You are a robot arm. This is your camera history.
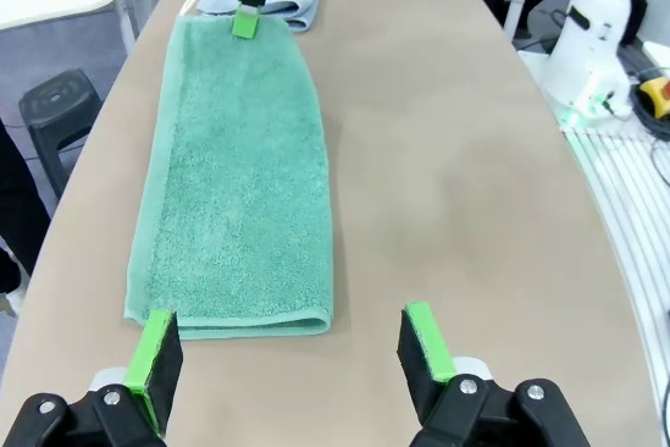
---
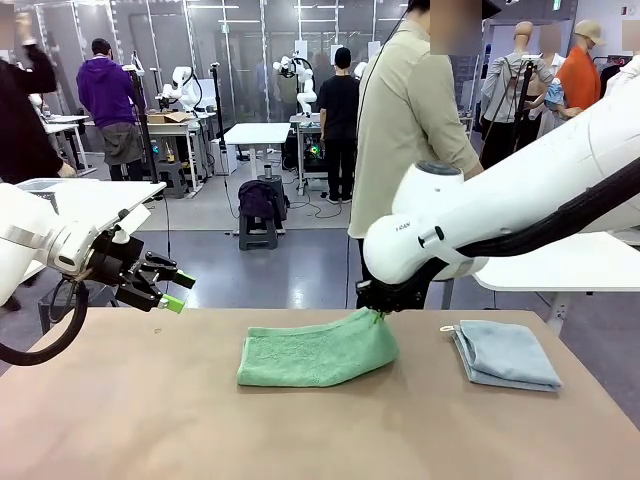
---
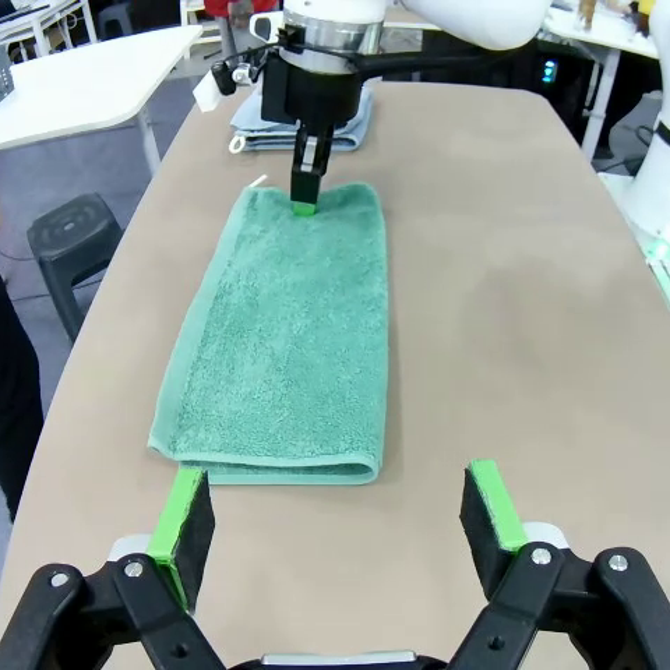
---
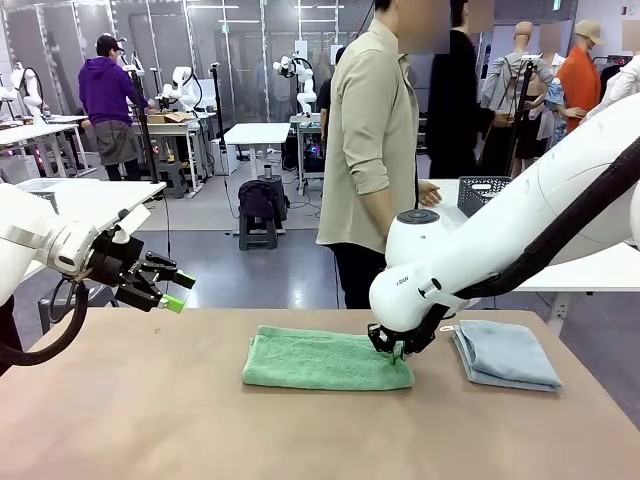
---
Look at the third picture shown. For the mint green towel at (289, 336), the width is 18 cm.
